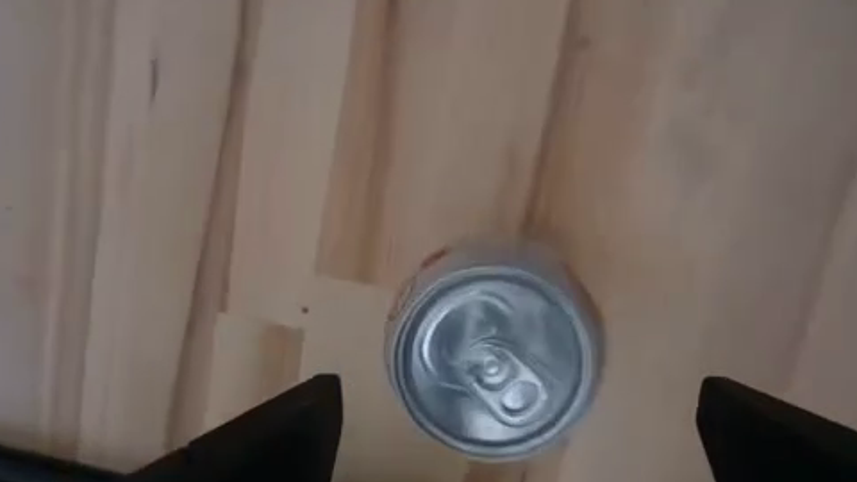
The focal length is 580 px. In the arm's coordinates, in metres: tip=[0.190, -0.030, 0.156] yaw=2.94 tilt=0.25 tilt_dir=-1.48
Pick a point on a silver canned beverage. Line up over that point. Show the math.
Silver canned beverage: at (488, 352)
Going straight down, the gripper lands at: (524, 357)
Error right in the image ≈ -0.009 m
Error up in the image ≈ 0.001 m
Image right, in the arm's axes = (cos(yaw), sin(yaw)) = (cos(2.94), sin(2.94)) = (-0.980, 0.200)
Image up, in the arm's axes = (-sin(yaw), cos(yaw)) = (-0.200, -0.980)
Move = error right · image right + error up · image up = -0.009 · (-0.980, 0.200) + 0.001 · (-0.200, -0.980) = (0.009, -0.003) m
Goal = tip + move = (0.190, -0.030) + (0.009, -0.003) = (0.199, -0.033) m
Distance to move = √(0.009² + (-0.003)²) = 0.009 m
Lined up already (within 0.02 m)? 0.009 < 0.02, so yes
